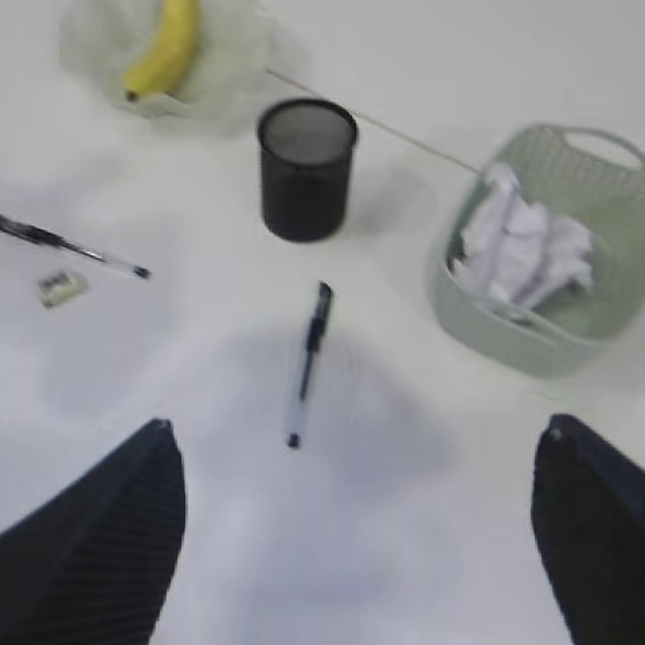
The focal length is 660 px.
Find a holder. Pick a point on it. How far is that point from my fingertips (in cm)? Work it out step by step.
Where the fingertips would meet: pixel (356, 434), depth ~ 12.1 cm
Holder: pixel (307, 168), depth ~ 51.3 cm
Forward = object depth - fingertip depth = 51.3 - 12.1 = 39.2 cm
Right of the fingertips ~ -4.2 cm
Down from the fingertips ~ -12.5 cm
Distance = sqrt(forward**2 + right**2 + down**2) = sqrt(39.2**2 + (-4.2)**2 + (-12.5)**2) = 41.4 cm
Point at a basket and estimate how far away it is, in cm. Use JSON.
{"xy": [629, 202], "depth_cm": 57.8}
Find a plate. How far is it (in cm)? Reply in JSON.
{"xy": [233, 66], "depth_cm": 72.8}
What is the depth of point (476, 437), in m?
0.50
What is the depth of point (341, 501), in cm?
47.0
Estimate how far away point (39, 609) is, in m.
0.07
